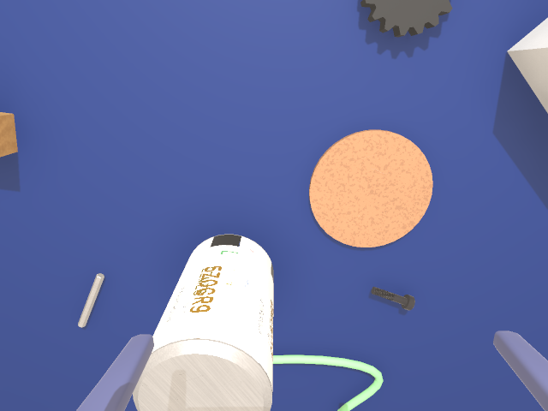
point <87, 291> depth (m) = 0.292
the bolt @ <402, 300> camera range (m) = 0.284
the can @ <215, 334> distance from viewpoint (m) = 0.168
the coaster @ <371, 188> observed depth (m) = 0.259
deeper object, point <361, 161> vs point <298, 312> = point <298, 312>
